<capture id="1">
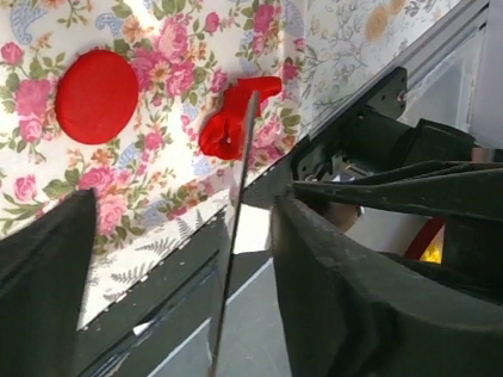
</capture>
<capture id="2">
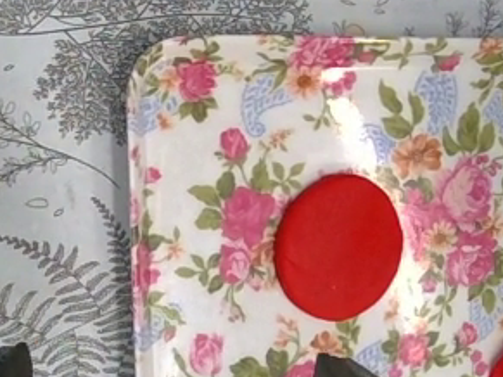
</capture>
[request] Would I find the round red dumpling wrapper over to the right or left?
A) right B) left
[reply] A) right
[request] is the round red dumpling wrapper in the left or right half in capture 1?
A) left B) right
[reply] A) left
